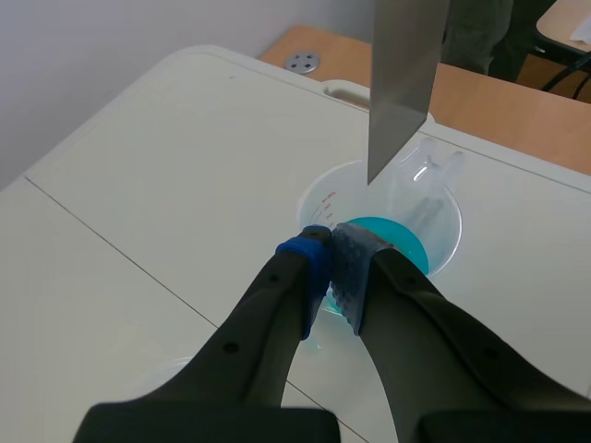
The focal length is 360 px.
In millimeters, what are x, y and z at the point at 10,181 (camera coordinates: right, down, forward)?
(-409, -68, 510)

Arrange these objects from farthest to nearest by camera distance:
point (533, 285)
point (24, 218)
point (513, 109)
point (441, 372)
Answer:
point (513, 109), point (24, 218), point (533, 285), point (441, 372)

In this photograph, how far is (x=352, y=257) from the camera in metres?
0.11

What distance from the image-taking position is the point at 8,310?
1.044 ft

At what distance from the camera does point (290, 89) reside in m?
0.42

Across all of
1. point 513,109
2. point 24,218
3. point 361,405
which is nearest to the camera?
point 361,405

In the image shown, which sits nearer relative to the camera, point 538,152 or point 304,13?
point 538,152

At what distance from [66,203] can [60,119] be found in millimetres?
234

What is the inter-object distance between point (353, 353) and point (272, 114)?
268mm

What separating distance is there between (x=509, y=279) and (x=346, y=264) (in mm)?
210

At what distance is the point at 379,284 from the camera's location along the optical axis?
0.322ft

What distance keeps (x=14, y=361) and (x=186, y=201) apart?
0.631 feet

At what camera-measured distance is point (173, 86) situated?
0.45m

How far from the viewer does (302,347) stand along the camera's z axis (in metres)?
0.27

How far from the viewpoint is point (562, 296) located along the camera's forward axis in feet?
0.84

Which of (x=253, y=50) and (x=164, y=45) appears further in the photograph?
(x=253, y=50)

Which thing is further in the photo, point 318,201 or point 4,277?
point 4,277

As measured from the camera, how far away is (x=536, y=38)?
761mm

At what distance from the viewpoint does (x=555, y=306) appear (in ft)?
0.83

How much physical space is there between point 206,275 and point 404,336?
9.70 inches

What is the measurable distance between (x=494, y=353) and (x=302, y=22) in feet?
3.24

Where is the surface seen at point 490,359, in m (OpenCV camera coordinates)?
(0.035, 0.024, 0.066)

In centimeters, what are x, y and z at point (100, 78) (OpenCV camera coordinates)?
(-30.4, -23.0, 55.0)
